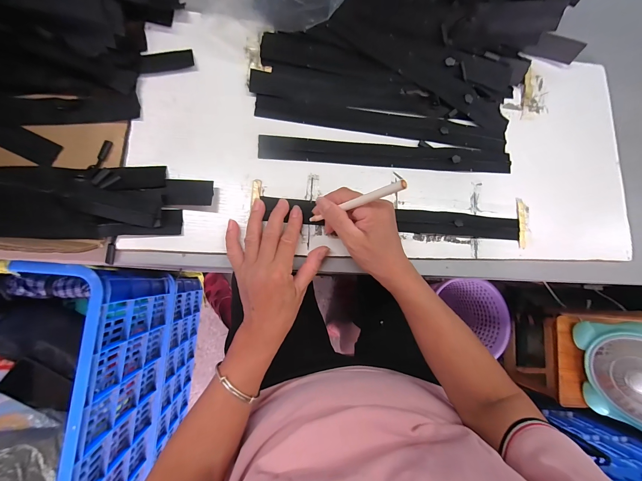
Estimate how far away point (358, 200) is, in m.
0.289
